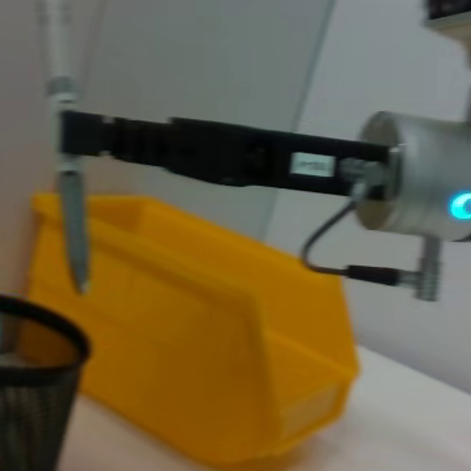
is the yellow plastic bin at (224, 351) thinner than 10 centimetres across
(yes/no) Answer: no
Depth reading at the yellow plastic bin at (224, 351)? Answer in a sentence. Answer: The depth is 47.7 centimetres.
